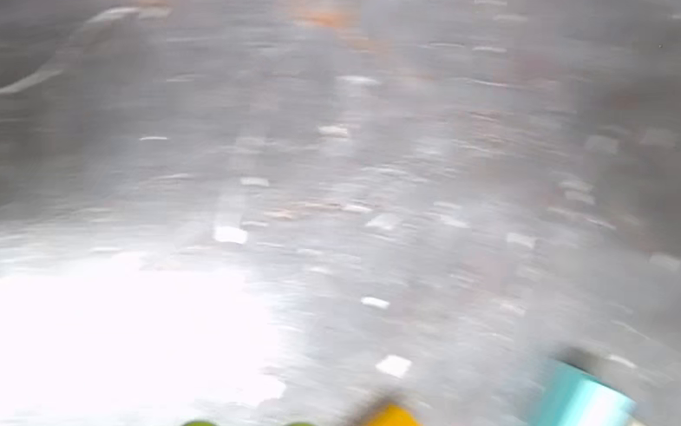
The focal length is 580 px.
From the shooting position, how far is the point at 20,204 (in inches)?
4.80

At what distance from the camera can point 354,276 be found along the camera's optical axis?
18.7 centimetres

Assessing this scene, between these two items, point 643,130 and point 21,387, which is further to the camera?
point 643,130

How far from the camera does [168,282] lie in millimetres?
149

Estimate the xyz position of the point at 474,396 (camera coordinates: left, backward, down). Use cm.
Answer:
(-5.0, -24.4, 6.7)

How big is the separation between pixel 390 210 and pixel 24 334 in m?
0.111

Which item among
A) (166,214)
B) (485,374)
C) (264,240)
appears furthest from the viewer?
(485,374)

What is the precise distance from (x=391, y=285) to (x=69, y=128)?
4.49 inches

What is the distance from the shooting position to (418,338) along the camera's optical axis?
0.702 ft

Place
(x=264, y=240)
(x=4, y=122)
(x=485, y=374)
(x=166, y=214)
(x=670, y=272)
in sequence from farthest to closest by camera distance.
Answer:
(x=670, y=272) > (x=485, y=374) > (x=264, y=240) > (x=166, y=214) > (x=4, y=122)

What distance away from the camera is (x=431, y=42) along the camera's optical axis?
0.178 meters

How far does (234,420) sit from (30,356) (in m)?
0.066

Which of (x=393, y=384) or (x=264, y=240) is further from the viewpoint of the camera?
(x=393, y=384)

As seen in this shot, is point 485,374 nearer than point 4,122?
No

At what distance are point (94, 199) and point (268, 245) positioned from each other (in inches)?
2.03

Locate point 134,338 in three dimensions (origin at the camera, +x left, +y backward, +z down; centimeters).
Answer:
(5.5, -14.9, 3.1)

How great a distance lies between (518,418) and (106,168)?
0.684ft

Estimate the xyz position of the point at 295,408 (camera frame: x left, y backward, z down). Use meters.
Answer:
(0.016, -0.190, 0.059)

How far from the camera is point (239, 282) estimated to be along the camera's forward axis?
0.163 metres

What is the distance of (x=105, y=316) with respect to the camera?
142 millimetres

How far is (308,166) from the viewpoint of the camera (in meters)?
0.165

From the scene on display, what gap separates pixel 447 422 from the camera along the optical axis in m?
0.239

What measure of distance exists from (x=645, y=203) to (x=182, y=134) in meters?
0.213
